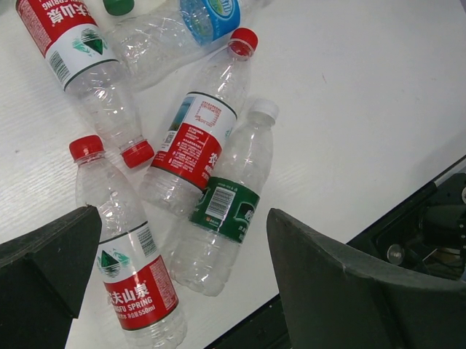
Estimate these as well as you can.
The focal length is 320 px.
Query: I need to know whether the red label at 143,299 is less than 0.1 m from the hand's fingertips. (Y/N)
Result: N
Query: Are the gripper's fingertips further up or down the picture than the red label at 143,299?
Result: up
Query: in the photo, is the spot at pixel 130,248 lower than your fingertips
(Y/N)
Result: Y
